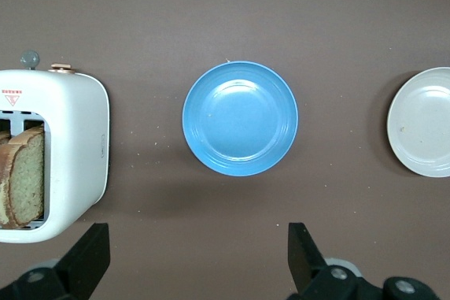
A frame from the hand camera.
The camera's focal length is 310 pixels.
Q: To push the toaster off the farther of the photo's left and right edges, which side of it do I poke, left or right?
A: left
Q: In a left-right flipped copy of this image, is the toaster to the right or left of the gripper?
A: right
